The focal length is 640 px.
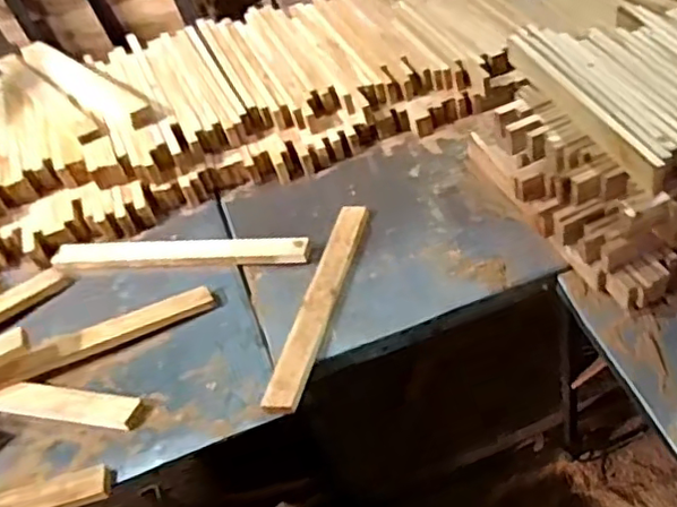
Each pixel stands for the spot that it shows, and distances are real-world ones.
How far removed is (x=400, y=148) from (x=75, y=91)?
0.735m

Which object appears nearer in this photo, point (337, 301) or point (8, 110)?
point (337, 301)

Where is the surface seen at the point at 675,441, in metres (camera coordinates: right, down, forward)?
(0.483, 0.267, 0.816)

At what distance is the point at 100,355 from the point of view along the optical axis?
118.4 cm

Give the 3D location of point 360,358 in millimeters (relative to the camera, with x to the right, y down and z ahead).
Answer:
(42, 178, 1092)

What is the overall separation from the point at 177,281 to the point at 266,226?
0.730ft

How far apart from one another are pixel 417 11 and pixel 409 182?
544mm

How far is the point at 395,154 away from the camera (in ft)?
4.874

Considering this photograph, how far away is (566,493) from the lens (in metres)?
1.390

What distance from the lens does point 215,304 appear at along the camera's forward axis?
4.055ft

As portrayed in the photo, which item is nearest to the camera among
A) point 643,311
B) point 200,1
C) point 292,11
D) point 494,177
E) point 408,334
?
point 643,311

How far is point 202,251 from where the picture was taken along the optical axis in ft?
4.385

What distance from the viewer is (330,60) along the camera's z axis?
162.0 cm

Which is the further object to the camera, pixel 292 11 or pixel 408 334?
pixel 292 11

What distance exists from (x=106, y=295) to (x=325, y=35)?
82.1 centimetres

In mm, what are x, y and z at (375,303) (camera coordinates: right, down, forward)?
(72, 92, 1156)

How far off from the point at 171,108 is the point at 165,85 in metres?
0.114

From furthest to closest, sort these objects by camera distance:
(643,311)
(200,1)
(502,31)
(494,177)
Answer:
(200,1), (502,31), (494,177), (643,311)

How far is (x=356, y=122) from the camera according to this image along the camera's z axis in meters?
1.512

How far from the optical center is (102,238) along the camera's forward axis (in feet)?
4.686

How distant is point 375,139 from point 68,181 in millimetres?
619

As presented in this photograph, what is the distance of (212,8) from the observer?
235.5 cm

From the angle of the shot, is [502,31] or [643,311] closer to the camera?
[643,311]
